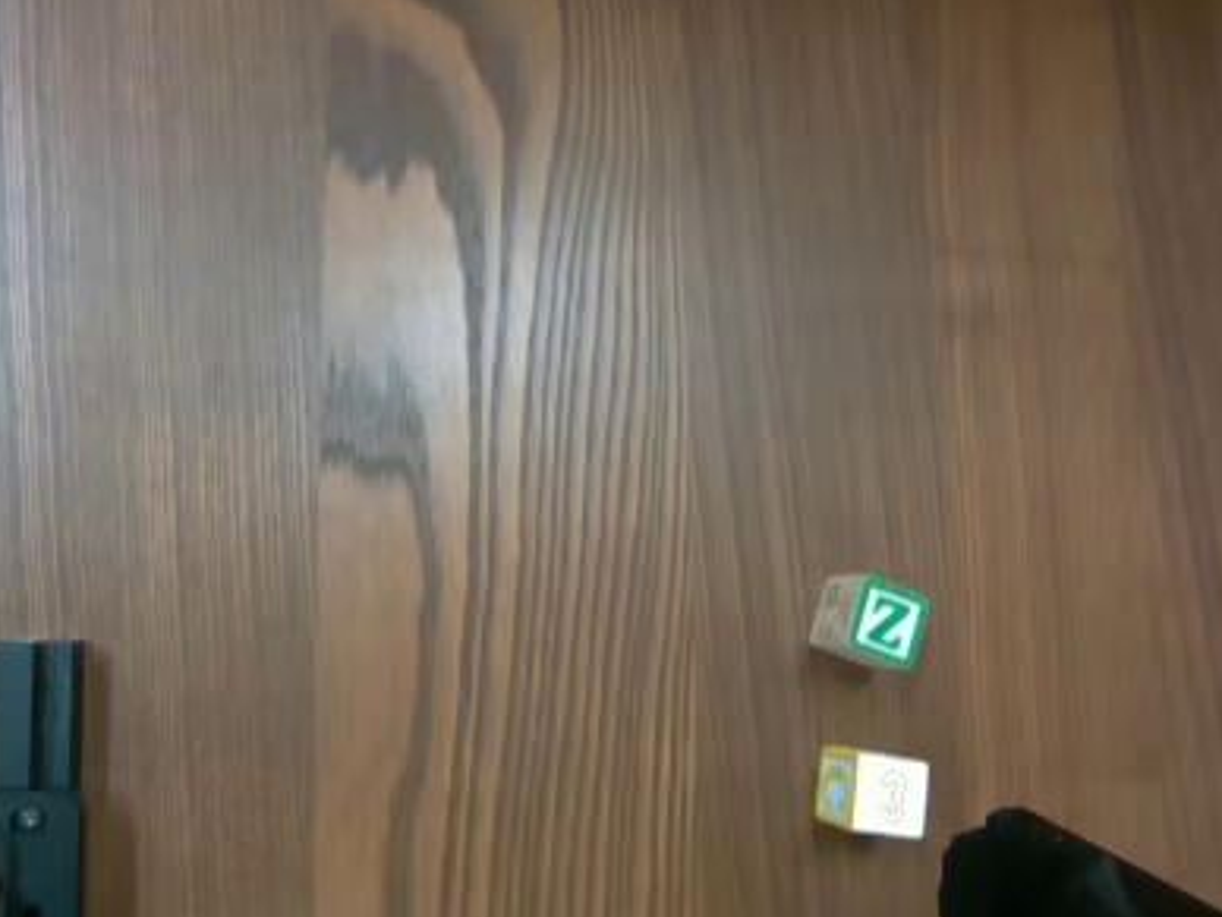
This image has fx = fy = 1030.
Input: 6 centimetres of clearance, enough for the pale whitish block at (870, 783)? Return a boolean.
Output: True
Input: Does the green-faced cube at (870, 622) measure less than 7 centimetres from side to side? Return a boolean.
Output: True
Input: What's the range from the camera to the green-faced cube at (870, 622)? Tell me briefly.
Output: Roughly 39.8 centimetres.
